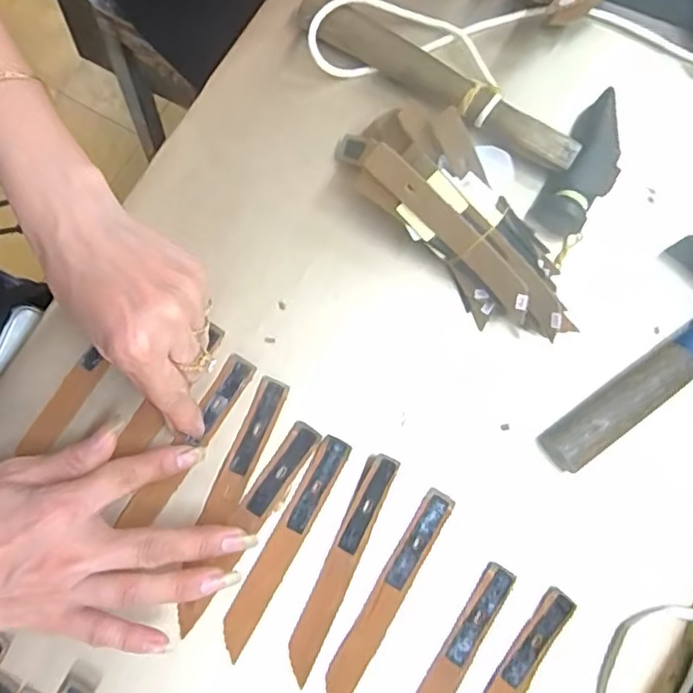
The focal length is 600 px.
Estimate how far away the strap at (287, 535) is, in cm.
32.5
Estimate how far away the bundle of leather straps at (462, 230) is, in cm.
34.2
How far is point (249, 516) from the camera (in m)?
0.33
